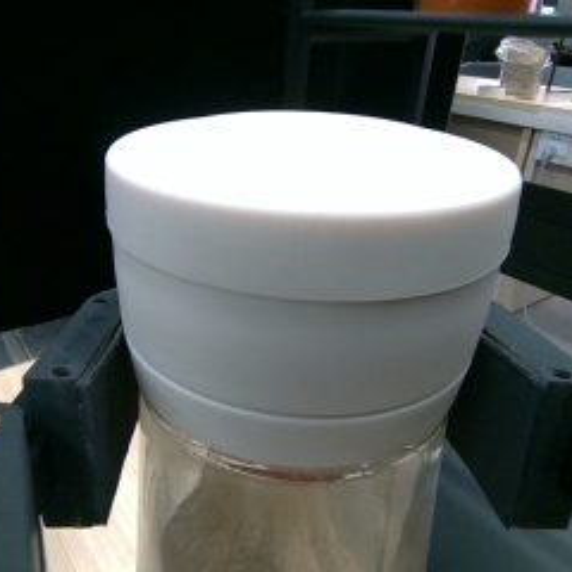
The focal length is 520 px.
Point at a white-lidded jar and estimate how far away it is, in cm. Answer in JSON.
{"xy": [313, 227], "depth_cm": 5.1}
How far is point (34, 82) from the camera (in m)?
1.14
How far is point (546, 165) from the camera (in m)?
1.46
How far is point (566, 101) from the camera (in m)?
1.50
